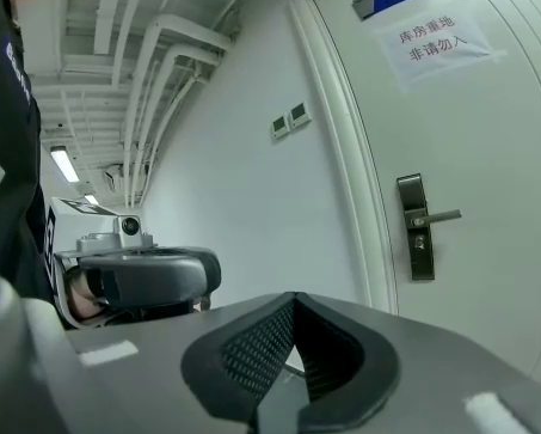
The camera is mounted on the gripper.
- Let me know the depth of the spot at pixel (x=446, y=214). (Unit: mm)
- ~324mm
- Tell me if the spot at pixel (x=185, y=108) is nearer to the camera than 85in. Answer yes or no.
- yes
